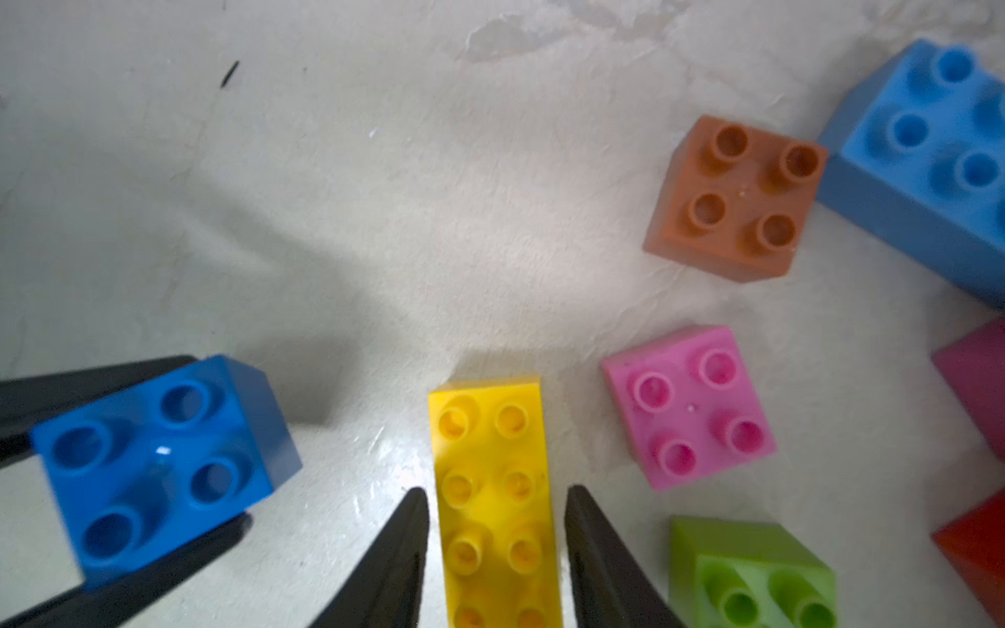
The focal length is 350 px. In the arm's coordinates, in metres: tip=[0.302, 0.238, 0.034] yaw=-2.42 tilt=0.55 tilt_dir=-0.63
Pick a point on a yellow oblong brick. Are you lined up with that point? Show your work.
Yellow oblong brick: pixel (493, 436)
Going straight down, the gripper lands at: (498, 512)
Offset right in the picture ≈ -0.001 m
Offset up in the picture ≈ 0.020 m
Picture right, in the arm's axes = (cos(yaw), sin(yaw)) = (cos(-2.42), sin(-2.42)) = (-0.751, -0.661)
Picture up, in the arm's axes = (-sin(yaw), cos(yaw)) = (0.661, -0.751)
Move = offset right · picture right + offset up · picture up = -0.001 · (-0.751, -0.661) + 0.020 · (0.661, -0.751) = (0.014, -0.014) m
Goal = tip + move = (0.302, 0.238) + (0.014, -0.014) = (0.316, 0.224) m
Length of the move = √(0.014² + (-0.014)²) = 0.01980 m
Lined up (within 0.02 m)? 0.01980 < 0.02, so yes
